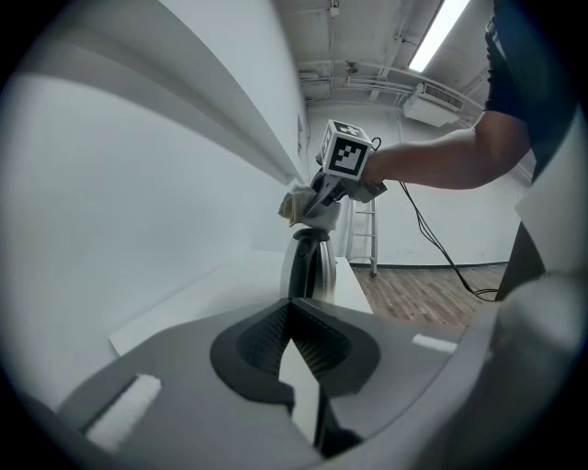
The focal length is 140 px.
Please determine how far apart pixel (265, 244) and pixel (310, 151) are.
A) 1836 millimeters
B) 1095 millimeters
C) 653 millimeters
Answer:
A
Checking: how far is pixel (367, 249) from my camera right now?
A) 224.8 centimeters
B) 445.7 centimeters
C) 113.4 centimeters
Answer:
A
